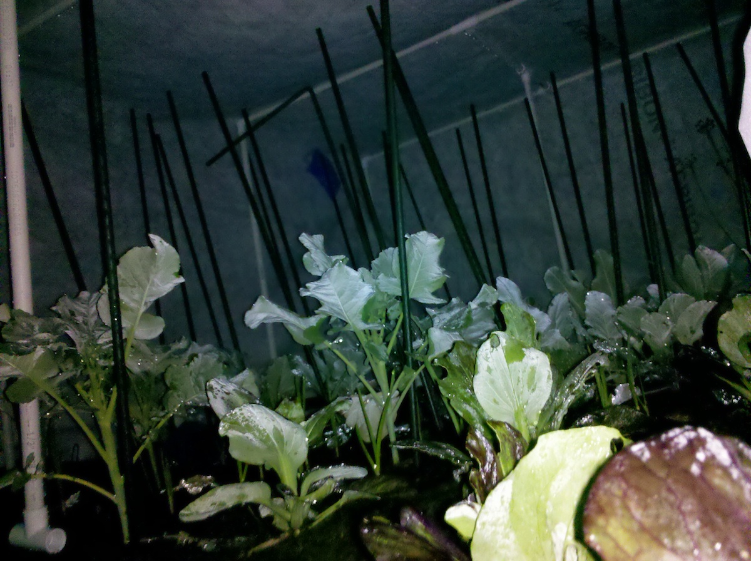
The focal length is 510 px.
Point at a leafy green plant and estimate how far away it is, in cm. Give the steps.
Position in the image: (378, 329)
Edge pixels: (321, 236), (395, 462)
Apparent size = √((395 - 321)² + (462 - 236)²) = 238 px
Physical size ≈ 21.7 cm
Distance = focal length × physical size / apparent size = 510 × 21.7 / 238 = 46.5 cm
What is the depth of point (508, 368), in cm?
37.5
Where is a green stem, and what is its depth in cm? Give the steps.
Position in the image: (114, 465)
Edge pixels: (112, 390), (126, 543)
Apparent size = √((126 - 112)² + (543 - 390)²) = 154 px
Physical size ≈ 13.3 cm
Distance = focal length × physical size / apparent size = 510 × 13.3 / 154 = 44.0 cm
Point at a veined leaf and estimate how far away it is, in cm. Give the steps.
Position in the image: (512, 381)
Edge pixels: (495, 331), (529, 439)
Apparent size = √((529 - 495)² + (439 - 331)²) = 113 px
Physical size ≈ 8.4 cm
Distance = focal length × physical size / apparent size = 510 × 8.4 / 113 = 37.9 cm
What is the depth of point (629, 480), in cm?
26.6
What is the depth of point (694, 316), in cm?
52.6
